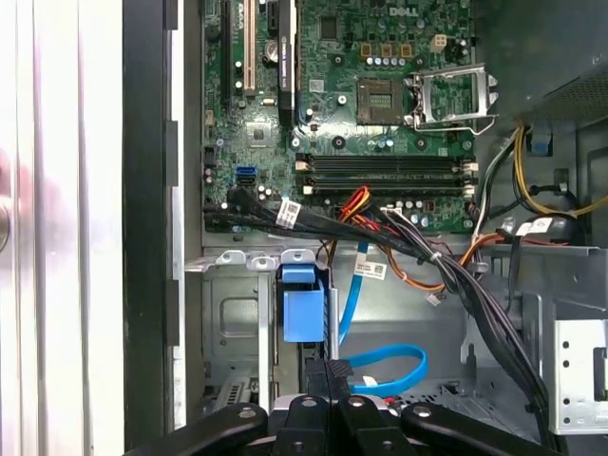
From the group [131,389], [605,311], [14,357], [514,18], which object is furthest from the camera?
[14,357]

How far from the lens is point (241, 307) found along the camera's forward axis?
34.5 centimetres

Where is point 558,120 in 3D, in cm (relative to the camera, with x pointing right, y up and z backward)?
(21.7, 9.5, -31.5)

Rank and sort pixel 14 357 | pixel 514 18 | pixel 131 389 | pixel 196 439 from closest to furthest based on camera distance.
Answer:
pixel 196 439, pixel 131 389, pixel 514 18, pixel 14 357

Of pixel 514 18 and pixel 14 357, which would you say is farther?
pixel 14 357

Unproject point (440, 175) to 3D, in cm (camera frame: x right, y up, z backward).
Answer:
(12.3, 5.0, -33.3)

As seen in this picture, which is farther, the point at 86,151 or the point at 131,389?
the point at 86,151

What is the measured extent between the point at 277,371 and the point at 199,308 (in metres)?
0.153

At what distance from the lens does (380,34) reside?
1.117ft

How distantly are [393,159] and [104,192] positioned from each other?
264 millimetres

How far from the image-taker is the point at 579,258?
0.221 meters

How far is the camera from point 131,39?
173mm

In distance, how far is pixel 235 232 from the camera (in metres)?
0.335

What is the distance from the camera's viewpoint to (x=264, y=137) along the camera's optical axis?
333mm

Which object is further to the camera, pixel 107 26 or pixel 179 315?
pixel 107 26

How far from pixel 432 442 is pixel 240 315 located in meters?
0.255

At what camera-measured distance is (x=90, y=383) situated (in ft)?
1.122

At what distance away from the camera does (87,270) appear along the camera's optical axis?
342 millimetres

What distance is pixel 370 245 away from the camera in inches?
13.83

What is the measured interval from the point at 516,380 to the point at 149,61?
0.272 metres

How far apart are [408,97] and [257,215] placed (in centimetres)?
18.1

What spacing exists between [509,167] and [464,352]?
178 mm

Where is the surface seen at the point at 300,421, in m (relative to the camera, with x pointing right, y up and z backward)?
(0.000, -0.053, -0.105)
